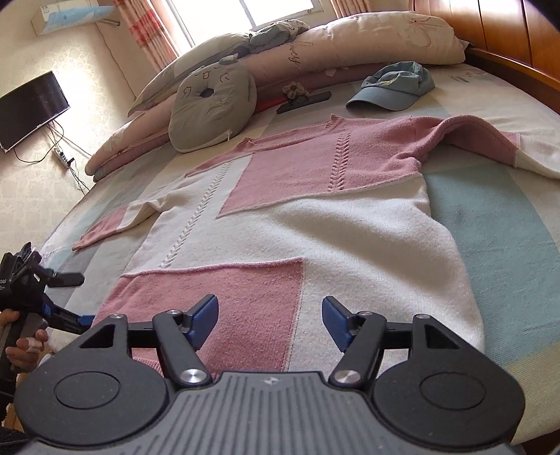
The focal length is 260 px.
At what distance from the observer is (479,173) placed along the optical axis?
228mm

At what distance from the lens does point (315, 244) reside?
257 mm

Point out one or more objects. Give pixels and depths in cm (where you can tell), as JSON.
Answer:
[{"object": "TV", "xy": [27, 108]}, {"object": "flower", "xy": [293, 90], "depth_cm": 64.6}, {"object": "grey round cushion", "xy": [209, 108], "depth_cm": 67.7}, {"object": "wooden headboard", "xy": [490, 25]}, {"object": "blue cap", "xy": [395, 87], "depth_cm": 44.4}]

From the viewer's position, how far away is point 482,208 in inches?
7.74

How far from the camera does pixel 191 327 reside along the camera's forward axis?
0.319 feet

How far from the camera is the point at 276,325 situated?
0.686 ft

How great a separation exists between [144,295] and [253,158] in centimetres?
31.8

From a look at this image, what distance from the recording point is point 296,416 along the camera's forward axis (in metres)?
0.044

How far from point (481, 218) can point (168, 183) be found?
2.026ft

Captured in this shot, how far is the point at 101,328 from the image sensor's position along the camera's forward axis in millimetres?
72

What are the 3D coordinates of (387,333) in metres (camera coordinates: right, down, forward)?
(0.042, 0.033, 0.082)

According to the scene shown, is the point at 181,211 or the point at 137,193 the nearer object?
the point at 181,211

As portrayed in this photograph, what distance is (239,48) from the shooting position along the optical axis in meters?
0.735

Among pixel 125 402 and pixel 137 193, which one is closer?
pixel 125 402

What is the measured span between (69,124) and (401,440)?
2463mm

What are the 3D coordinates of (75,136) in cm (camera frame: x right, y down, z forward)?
(-161.3, -86.5, 158.7)

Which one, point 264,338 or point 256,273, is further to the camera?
point 256,273

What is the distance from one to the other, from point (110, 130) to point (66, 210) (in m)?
0.888
